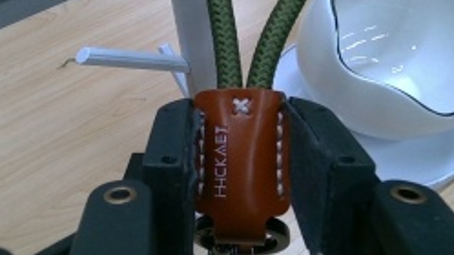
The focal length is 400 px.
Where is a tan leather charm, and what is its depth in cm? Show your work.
Pixel: (241, 163)
Endpoints: (242, 90), (242, 243)
Span in pixels = 243 - 90 = 153 px
True span ≈ 3.5 cm
Depth = focal length · true span / span in pixels = 400 · 3.5 / 153 = 9.2 cm
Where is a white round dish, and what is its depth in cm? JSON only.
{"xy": [427, 159], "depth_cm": 28.4}
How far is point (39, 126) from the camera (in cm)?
34.0
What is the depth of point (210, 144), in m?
0.09
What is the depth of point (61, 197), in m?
0.30
